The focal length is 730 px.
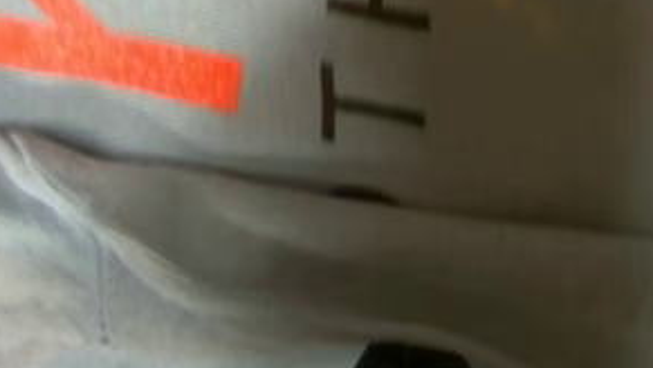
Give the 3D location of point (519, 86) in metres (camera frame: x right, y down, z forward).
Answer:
(0.025, -0.013, 0.091)

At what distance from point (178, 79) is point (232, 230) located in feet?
0.075

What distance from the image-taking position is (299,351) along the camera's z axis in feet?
0.358

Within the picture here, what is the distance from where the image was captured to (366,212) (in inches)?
4.00

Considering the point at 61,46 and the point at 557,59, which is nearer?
the point at 557,59

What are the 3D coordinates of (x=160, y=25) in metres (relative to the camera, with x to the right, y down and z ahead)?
(-0.023, -0.023, 0.105)

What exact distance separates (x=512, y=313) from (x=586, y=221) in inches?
0.63

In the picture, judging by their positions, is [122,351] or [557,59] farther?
[122,351]

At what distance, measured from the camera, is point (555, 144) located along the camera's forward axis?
9.2cm

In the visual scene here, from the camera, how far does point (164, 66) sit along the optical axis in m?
0.106

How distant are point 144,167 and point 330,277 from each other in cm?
3.2

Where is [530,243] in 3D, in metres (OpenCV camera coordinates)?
(0.027, 0.008, 0.096)

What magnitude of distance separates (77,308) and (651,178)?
8.6cm

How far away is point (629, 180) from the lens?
90 millimetres

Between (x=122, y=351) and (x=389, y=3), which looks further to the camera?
(x=122, y=351)

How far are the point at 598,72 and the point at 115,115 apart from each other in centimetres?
6.9

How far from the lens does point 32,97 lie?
4.49 inches

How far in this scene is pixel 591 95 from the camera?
89 millimetres

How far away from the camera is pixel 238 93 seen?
104mm

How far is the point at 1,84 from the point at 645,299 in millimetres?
98

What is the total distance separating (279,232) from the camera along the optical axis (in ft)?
0.347
